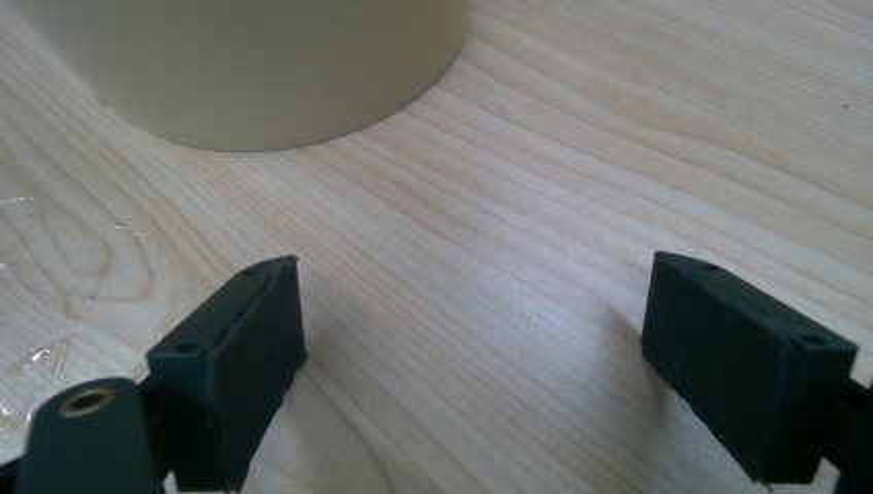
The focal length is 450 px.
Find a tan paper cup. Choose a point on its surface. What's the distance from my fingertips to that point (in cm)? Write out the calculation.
Where the fingertips would meet: pixel (471, 272), depth ≈ 11.2 cm
Tan paper cup: pixel (229, 75), depth ≈ 10.4 cm
Forward = object depth − fingertip depth = 10.4 − 11.2 = -0.8 cm
Right of the fingertips ≈ -5.7 cm
Down from the fingertips ≈ -4.6 cm
Straight-line distance = √(forward² + right² + down²) = √((-0.8)² + (-5.7)² + (-4.6)²) = 7.4 cm
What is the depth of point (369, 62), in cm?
11.6
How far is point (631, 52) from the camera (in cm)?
15.0
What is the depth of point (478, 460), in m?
0.091
